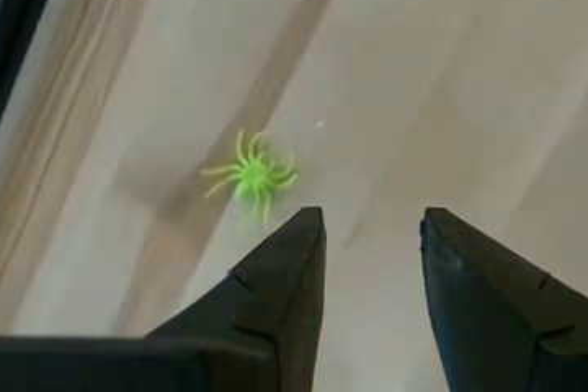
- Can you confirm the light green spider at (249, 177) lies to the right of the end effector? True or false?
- False.
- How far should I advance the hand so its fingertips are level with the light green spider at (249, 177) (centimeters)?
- 7.6 cm.
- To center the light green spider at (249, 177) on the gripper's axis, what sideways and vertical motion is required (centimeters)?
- Left: 3.9 cm; down: 2.0 cm.
